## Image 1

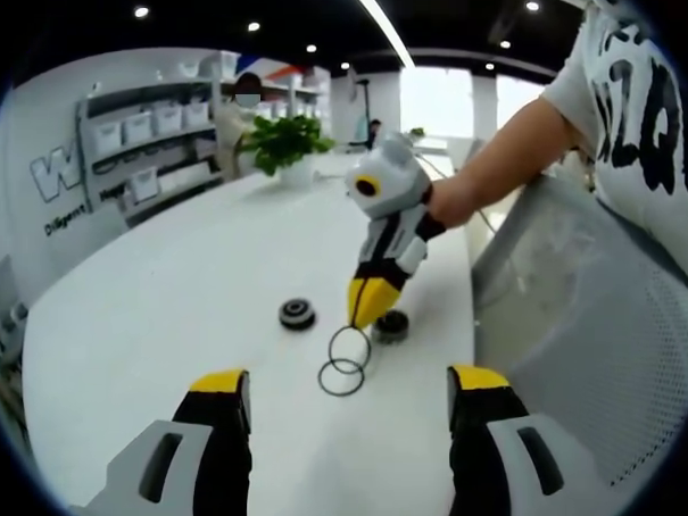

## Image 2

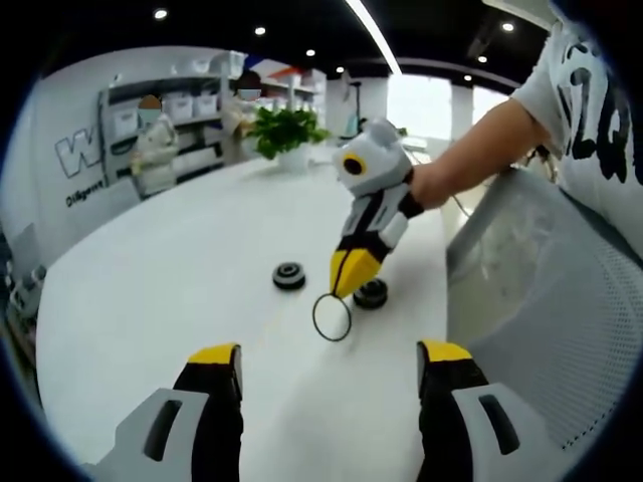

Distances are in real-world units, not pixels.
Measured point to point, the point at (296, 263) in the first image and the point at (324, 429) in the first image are 28cm apart.
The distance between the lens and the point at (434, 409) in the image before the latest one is 17cm.
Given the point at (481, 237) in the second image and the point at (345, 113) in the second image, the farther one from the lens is the point at (345, 113) in the second image.
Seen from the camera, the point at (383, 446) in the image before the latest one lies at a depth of 15cm.
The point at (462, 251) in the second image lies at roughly 32cm from the camera.
